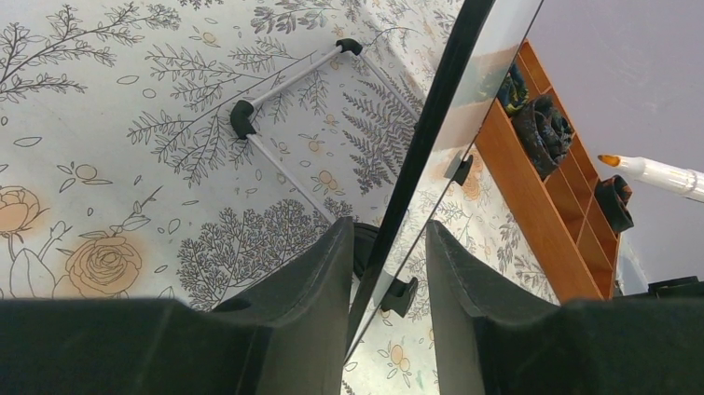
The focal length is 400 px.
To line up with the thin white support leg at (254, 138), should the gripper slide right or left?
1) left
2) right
1) left
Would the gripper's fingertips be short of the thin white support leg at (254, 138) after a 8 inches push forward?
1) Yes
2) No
2) No
